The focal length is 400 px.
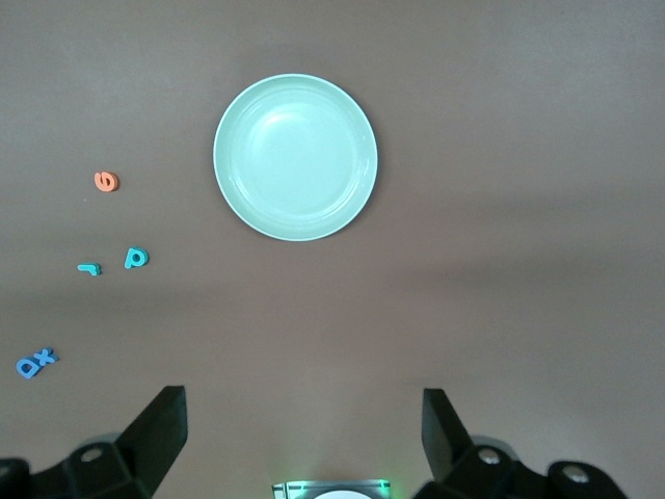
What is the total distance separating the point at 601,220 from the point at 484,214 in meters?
0.155

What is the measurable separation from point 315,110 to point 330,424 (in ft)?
1.537

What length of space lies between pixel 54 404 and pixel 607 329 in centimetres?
84.9

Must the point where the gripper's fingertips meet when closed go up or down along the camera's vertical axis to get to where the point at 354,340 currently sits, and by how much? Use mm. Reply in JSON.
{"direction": "down", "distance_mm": 70}

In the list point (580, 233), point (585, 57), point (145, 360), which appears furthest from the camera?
point (145, 360)

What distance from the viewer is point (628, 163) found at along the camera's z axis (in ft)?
1.649

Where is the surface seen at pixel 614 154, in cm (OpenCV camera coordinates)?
(35.0, -12.1, 49.9)

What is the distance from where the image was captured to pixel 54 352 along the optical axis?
60.2 cm

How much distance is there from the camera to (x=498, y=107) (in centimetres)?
48.5

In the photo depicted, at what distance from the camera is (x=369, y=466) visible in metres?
0.658

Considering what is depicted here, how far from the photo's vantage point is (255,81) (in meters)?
0.481

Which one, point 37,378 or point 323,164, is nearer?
point 323,164

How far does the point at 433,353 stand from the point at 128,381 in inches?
18.40

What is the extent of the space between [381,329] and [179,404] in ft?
1.499

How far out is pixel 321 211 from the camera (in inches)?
20.63

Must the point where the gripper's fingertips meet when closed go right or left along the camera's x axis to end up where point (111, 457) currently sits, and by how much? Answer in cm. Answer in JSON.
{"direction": "left", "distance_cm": 4.9}

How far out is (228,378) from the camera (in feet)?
2.004

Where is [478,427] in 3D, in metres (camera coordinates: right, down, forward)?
(0.226, 0.279, 0.630)

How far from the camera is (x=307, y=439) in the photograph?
643 mm

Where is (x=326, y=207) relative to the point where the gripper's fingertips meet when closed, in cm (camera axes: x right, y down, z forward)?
(0.0, -11.6, 35.8)

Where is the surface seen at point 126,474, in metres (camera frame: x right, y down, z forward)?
(-0.054, 0.058, 0.103)

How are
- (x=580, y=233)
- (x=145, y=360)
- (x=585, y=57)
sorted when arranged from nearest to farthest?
1. (x=585, y=57)
2. (x=580, y=233)
3. (x=145, y=360)

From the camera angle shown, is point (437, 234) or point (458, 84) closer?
point (458, 84)

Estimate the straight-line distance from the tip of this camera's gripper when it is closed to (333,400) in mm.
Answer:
487

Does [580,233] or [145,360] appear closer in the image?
[580,233]

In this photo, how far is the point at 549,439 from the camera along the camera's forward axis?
2.081 ft

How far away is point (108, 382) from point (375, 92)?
22.70 inches
